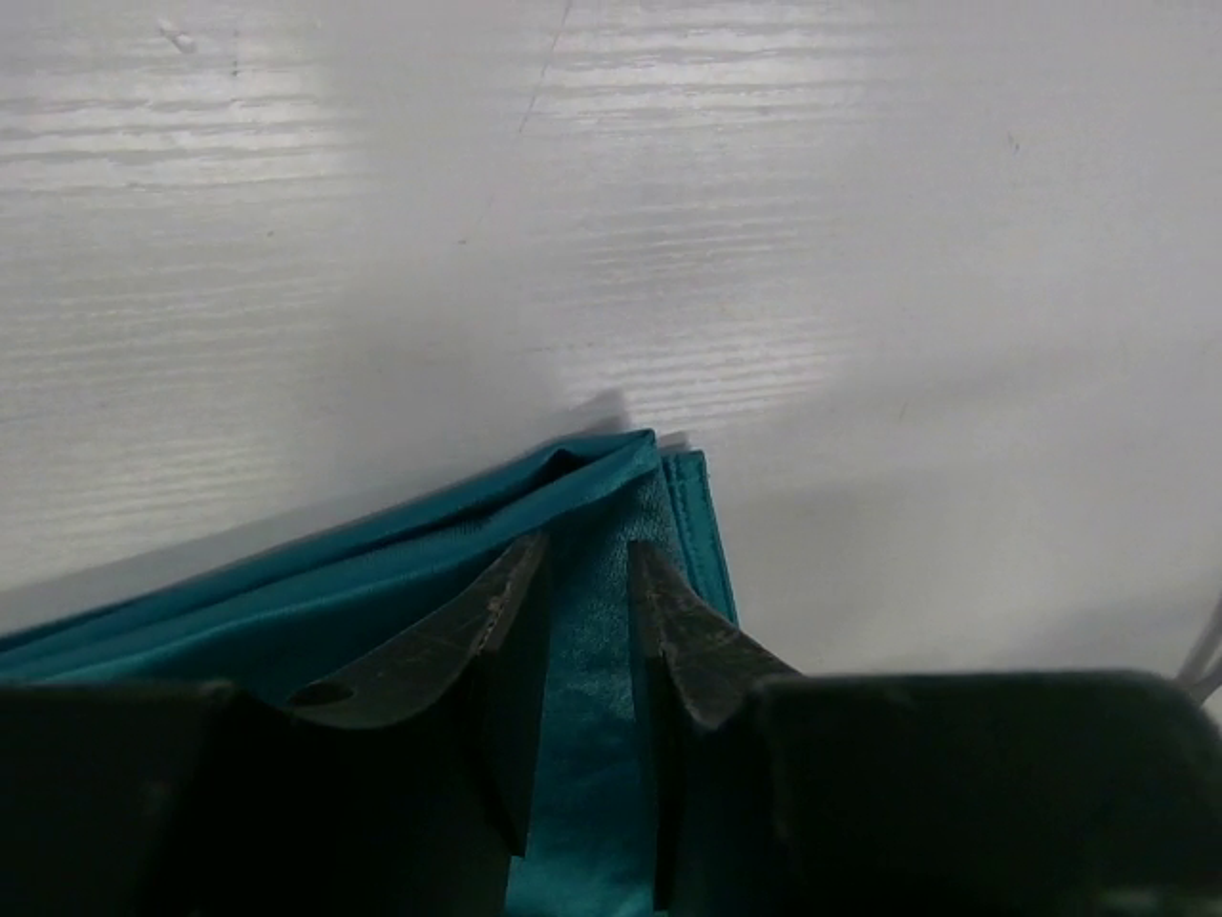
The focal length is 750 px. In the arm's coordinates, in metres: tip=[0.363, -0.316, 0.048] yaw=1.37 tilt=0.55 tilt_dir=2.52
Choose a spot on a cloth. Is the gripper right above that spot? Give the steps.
Cloth: pixel (277, 619)
Where the gripper would land: (568, 508)
Error right in the image: about -0.065 m
Error up in the image: about -0.020 m
Image right, in the arm's axes = (cos(yaw), sin(yaw)) = (cos(1.37), sin(1.37)) = (0.199, 0.980)
Image up, in the arm's axes = (-sin(yaw), cos(yaw)) = (-0.980, 0.199)
Move = error right * image right + error up * image up = -0.065 * (0.199, 0.980) + (-0.020) * (-0.980, 0.199) = (0.007, -0.068) m
Target = tip + move = (0.363, -0.316) + (0.007, -0.068) = (0.370, -0.384) m
Distance to move = sqrt(0.007^2 + (-0.068)^2) = 0.068 m
Lined up (within 0.02 m)? 0.068 >= 0.02, so no
